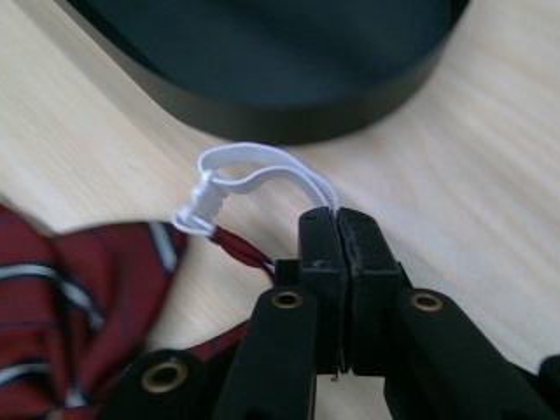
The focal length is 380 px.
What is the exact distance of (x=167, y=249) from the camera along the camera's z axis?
0.137 metres

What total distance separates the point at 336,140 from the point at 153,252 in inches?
3.21

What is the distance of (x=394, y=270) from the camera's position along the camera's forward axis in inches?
2.94

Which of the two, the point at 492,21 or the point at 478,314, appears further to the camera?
the point at 492,21

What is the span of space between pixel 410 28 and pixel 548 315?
0.421ft

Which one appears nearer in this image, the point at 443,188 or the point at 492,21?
the point at 443,188

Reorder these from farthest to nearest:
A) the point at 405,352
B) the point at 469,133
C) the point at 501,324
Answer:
the point at 469,133
the point at 501,324
the point at 405,352

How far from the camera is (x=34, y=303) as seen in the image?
0.125 meters

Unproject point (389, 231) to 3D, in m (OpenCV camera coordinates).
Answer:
(0.041, 0.008, 0.140)

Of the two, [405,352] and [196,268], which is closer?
[405,352]

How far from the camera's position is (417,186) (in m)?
0.145

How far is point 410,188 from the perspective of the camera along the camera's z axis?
145mm

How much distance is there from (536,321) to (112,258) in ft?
0.488

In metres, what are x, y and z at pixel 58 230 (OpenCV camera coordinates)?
(-0.083, 0.008, 0.146)

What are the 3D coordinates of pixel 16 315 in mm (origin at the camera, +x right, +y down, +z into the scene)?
(-83, 34, 123)

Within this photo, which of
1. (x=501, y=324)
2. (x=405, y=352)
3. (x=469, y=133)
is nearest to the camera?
(x=405, y=352)

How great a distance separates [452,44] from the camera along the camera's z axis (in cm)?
16.5

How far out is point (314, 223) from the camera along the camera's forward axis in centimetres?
9.6

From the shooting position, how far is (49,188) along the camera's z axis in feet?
0.496

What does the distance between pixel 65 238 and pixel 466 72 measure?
0.173 metres

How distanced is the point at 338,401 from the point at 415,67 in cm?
11.4

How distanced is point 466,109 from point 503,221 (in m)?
0.049

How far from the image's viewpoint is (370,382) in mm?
122
